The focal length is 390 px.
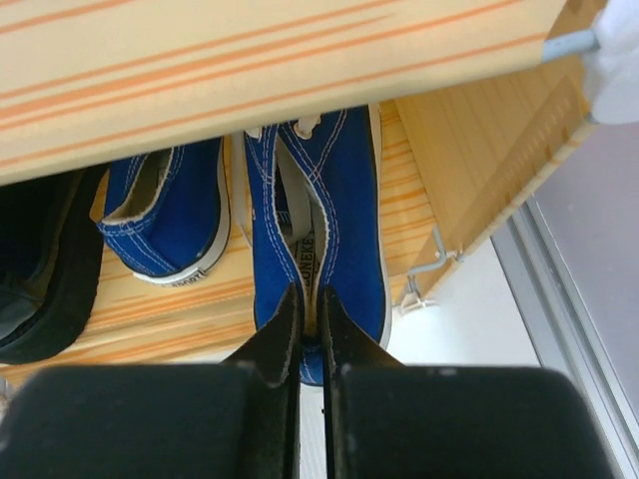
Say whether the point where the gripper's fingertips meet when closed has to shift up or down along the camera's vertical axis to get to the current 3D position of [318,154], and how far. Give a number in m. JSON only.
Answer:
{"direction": "up", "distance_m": 0.057}

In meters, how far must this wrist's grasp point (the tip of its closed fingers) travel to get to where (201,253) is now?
0.095

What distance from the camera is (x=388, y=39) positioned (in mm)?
80

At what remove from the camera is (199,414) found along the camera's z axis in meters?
0.032

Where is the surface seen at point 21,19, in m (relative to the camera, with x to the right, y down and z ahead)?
(-0.068, -0.051, 0.089)

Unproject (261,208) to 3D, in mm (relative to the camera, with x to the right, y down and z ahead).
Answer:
(-23, -13, 155)

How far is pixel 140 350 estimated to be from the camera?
36.4 centimetres

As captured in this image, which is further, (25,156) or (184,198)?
(184,198)

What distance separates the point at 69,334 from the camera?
8.75 inches

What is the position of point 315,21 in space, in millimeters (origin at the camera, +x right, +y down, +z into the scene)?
(-1, -47, 83)

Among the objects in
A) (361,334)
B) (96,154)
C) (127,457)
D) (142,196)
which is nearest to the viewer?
(127,457)

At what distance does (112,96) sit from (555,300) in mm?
428

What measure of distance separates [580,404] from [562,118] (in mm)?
102

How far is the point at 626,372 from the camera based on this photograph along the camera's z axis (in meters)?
0.362

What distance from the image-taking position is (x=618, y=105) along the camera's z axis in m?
0.079

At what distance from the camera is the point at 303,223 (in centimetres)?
16.8

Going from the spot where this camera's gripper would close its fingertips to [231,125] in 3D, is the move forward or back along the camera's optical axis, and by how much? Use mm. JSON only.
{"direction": "back", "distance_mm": 73}

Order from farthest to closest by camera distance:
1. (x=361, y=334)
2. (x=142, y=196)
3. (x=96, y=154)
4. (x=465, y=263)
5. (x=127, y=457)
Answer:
(x=465, y=263)
(x=142, y=196)
(x=361, y=334)
(x=96, y=154)
(x=127, y=457)

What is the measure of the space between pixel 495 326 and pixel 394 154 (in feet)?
0.687

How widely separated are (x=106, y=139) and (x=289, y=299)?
0.242 ft

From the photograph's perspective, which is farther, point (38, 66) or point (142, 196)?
point (142, 196)

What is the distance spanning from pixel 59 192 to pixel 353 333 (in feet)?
0.705

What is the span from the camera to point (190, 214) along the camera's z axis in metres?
0.203

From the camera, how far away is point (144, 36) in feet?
0.278

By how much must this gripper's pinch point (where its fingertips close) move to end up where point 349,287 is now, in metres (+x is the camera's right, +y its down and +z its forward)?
(0.015, -0.001, 0.010)

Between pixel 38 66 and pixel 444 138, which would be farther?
pixel 444 138

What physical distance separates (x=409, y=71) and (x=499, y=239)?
372mm
